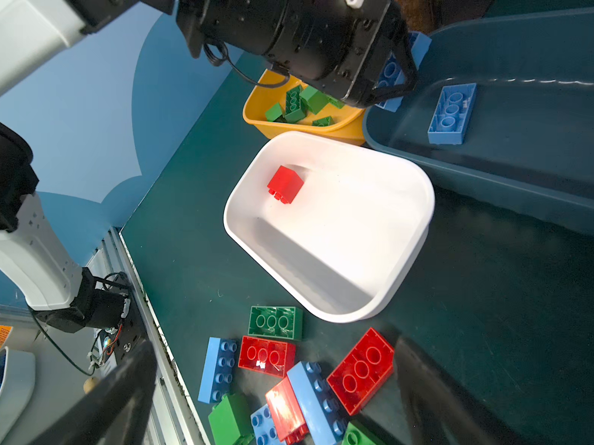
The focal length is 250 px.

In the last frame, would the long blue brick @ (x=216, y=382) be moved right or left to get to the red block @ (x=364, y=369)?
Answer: right
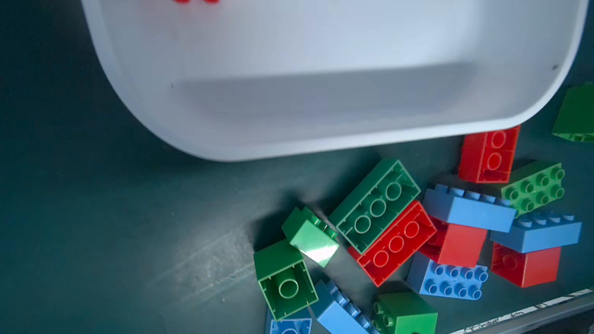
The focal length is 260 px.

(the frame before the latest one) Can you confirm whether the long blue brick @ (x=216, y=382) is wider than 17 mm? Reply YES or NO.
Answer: YES
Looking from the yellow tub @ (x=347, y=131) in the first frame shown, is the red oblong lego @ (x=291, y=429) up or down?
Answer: down
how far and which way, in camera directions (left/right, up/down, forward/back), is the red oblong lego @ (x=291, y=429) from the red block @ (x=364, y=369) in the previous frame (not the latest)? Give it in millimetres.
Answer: left 67 mm, down 49 mm and back 2 mm
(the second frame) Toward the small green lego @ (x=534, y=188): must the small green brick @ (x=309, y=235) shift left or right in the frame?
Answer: right
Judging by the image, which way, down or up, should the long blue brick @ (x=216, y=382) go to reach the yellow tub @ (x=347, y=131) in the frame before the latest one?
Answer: up
